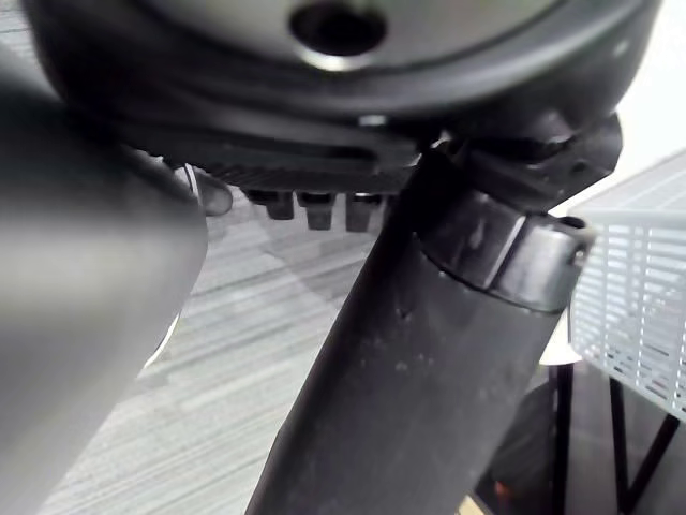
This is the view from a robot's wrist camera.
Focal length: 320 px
How far would I have to move to get from the surface at (x=414, y=471) to the surface at (x=55, y=373) in a straight line? I need it in inches. Answer in JSON.
Answer:
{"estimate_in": 3.3}
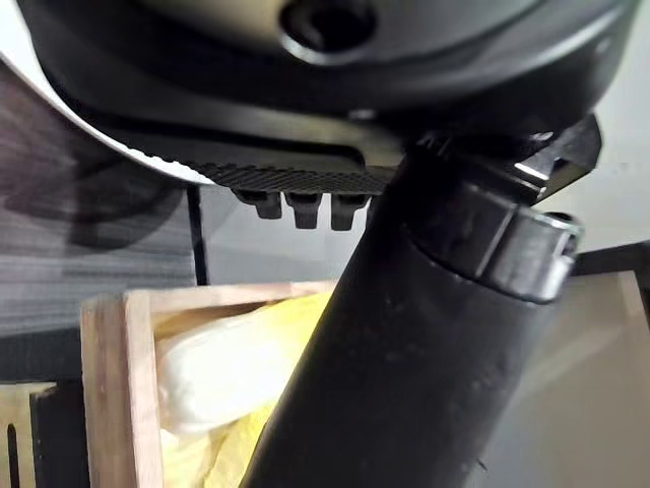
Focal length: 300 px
How far would I have to move to get from the surface at (x=238, y=171) to the surface at (x=489, y=197) in a straight line? I need it in inches. Answer in JSON.
Answer:
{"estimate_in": 2.4}
